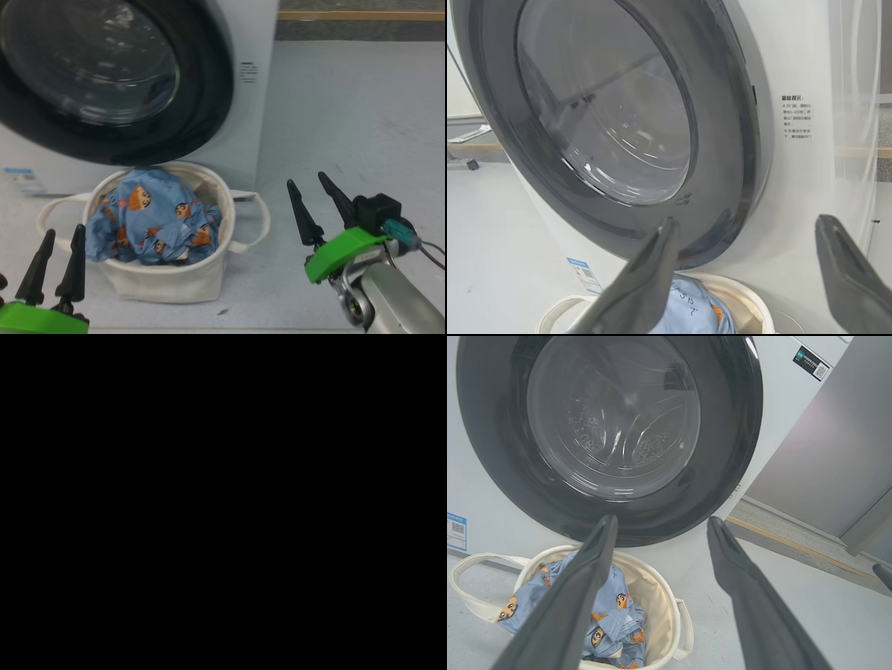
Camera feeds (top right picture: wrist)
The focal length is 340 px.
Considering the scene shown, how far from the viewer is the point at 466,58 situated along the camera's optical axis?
0.55 metres

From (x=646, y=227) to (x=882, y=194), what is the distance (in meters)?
0.73

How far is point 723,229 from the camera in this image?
417 millimetres

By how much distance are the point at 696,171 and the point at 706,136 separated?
6.4 cm

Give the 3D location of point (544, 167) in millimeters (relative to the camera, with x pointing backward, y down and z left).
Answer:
(-617, 0, 202)

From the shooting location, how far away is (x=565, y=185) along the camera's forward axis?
2.008 feet

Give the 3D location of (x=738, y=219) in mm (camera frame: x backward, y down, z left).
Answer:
(-392, 62, -79)

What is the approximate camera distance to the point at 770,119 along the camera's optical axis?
360mm

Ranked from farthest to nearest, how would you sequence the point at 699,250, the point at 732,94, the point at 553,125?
the point at 553,125
the point at 699,250
the point at 732,94

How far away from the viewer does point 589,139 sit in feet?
2.00

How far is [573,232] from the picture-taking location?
2.442 ft

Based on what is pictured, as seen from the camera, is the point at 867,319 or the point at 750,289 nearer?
the point at 867,319

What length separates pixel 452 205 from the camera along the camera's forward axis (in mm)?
1766

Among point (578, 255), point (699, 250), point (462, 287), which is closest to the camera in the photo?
point (699, 250)

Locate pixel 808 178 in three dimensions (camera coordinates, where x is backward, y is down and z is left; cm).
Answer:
(-36.3, 1.4, -15.5)

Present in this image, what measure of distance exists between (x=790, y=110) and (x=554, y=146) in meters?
0.41

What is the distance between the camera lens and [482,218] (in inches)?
61.04

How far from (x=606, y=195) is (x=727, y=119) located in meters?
0.31

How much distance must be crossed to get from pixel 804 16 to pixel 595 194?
16.92 inches

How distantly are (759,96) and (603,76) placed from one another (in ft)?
0.85

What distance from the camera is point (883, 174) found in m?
0.91

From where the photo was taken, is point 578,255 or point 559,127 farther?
point 578,255

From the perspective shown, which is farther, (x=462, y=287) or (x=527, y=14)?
(x=462, y=287)
